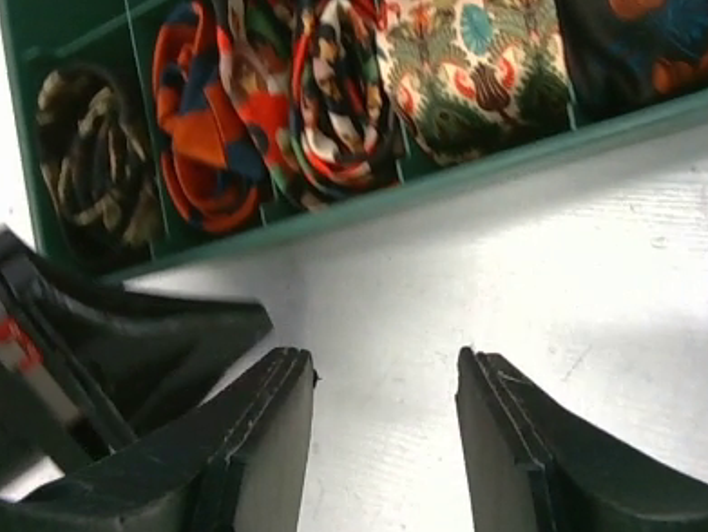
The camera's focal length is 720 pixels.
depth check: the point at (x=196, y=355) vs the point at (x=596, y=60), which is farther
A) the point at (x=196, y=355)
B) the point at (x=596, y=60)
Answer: A
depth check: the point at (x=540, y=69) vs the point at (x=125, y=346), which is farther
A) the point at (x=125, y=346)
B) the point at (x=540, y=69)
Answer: A
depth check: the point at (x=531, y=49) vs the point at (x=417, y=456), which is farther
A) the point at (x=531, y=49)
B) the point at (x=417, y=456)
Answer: B
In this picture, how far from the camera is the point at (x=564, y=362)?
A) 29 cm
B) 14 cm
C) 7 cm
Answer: A
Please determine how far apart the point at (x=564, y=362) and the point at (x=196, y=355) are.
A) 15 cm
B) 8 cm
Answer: A
